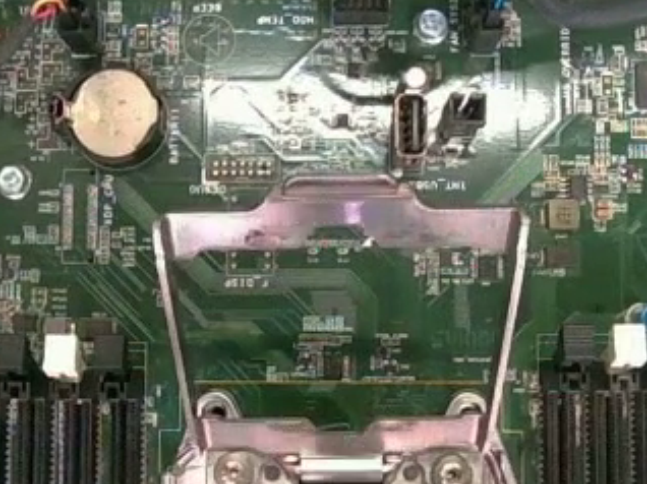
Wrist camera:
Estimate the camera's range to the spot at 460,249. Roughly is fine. Its depth is about 18 centimetres.
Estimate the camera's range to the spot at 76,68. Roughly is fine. Its depth is about 19 centimetres.
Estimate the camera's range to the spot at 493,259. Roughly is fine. Its depth is about 18 centimetres.
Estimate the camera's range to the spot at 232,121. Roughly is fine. Its depth is about 19 centimetres.
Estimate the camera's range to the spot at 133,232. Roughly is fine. Its depth is about 18 centimetres.
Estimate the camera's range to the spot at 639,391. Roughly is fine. Its depth is about 17 centimetres.
